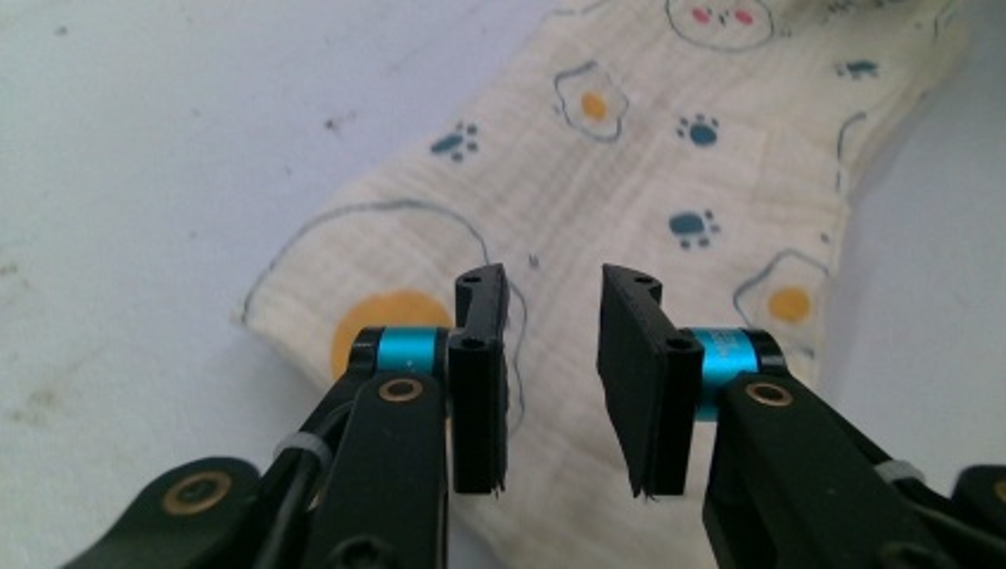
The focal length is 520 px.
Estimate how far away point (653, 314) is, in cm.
8.3
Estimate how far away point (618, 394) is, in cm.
8.9
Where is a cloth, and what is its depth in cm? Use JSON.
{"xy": [660, 148], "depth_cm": 18.5}
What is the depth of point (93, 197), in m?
0.18
